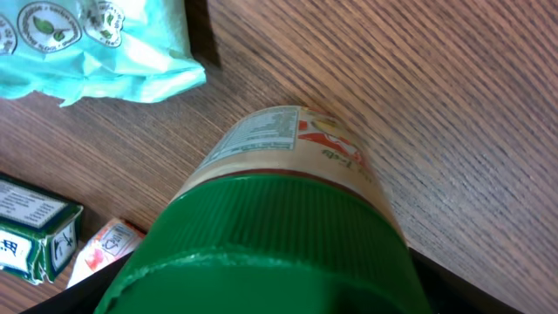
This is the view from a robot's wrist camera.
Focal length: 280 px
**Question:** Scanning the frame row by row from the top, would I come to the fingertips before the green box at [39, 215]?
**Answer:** no

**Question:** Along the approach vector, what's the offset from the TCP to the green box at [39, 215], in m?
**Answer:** 0.035

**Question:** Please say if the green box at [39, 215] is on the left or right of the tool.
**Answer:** left

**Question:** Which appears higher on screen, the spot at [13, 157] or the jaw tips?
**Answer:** the spot at [13, 157]

